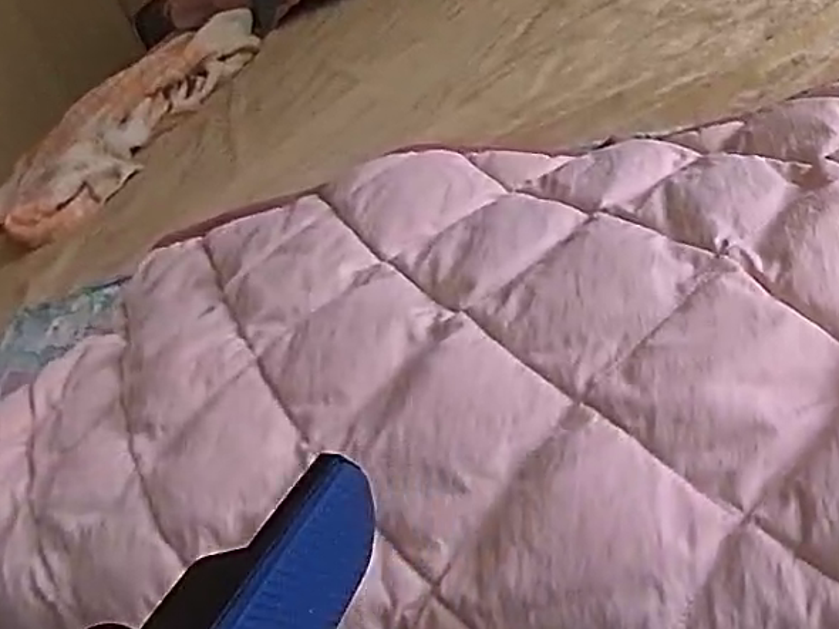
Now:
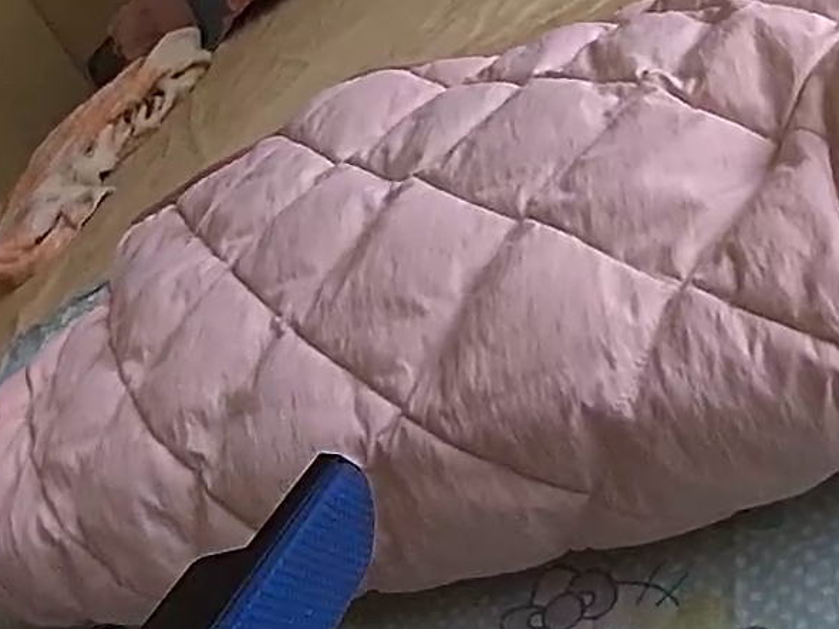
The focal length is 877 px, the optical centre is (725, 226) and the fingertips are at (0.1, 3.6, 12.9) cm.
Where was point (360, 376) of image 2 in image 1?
[391, 540]
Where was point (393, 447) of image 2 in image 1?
[419, 626]
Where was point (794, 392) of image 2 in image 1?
out of view
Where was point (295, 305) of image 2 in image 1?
[324, 435]
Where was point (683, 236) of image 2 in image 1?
[750, 463]
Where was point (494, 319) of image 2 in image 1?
[540, 521]
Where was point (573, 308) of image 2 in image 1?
[627, 530]
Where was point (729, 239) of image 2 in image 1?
[799, 478]
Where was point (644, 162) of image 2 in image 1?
[717, 368]
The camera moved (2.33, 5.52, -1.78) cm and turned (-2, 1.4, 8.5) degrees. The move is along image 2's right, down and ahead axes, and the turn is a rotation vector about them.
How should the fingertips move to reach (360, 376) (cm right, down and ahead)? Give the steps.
In image 1: (391, 540)
Lens distortion: too large to triangulate
Depth by eye: about 26.6 cm
Right of the camera: about -11.9 cm
Down from the camera: about 4.9 cm
From the fingertips = (right, down, depth) - fingertips = (-11.9, 4.9, 26.6) - (0.1, 3.6, 12.9) = (-12.0, 1.3, 13.7) cm
Between the fingers? no
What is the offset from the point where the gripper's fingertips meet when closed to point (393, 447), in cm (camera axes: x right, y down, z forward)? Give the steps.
In image 1: (419, 626)
Lens distortion: too large to triangulate
Depth by eye: about 24.9 cm
Right of the camera: about -10.2 cm
Down from the camera: about 6.8 cm
From the fingertips = (right, down, depth) - fingertips = (-10.2, 6.8, 24.9) - (0.1, 3.6, 12.9) = (-10.3, 3.2, 12.0) cm
Between the fingers? no
